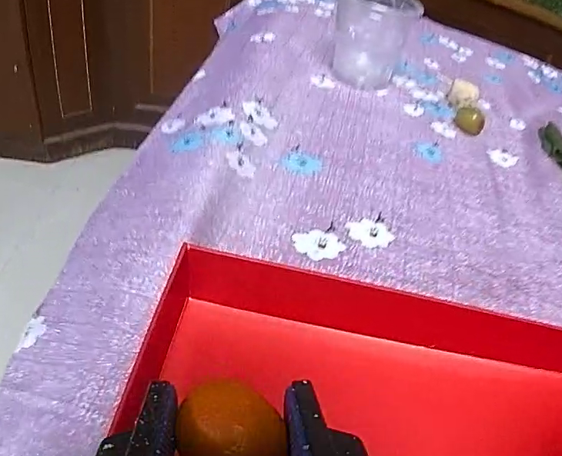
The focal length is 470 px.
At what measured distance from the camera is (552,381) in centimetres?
20.5

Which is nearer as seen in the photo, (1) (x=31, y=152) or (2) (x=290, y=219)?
(2) (x=290, y=219)

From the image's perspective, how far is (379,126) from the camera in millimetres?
357

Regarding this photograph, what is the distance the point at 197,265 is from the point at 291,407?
9.6 centimetres

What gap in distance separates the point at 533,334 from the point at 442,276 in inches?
2.57

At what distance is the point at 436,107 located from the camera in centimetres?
40.0

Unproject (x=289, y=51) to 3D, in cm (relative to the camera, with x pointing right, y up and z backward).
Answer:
(1.1, 16.5, -42.2)

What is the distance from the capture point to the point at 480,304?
23.8 cm

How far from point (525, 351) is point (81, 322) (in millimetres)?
207

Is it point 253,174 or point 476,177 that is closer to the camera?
point 253,174

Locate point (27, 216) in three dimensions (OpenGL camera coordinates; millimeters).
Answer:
(-737, 46, -1244)

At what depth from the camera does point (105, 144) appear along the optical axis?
150.0 centimetres

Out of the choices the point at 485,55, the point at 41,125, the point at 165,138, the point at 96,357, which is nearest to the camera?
the point at 96,357

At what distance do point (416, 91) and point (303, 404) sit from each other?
37.2 centimetres

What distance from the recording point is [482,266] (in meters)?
0.26

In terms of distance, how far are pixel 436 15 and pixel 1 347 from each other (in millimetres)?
1380

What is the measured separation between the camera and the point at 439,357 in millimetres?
207

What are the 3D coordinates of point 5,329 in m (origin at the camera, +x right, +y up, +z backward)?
(-0.657, -0.235, -0.975)

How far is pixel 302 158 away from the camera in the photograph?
1.003ft

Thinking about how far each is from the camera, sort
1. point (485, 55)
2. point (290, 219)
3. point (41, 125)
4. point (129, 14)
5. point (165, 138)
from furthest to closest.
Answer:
point (41, 125), point (129, 14), point (485, 55), point (165, 138), point (290, 219)

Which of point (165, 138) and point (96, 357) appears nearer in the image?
point (96, 357)

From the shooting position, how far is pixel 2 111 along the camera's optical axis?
1284 millimetres

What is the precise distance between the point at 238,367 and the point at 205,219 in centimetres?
8.7
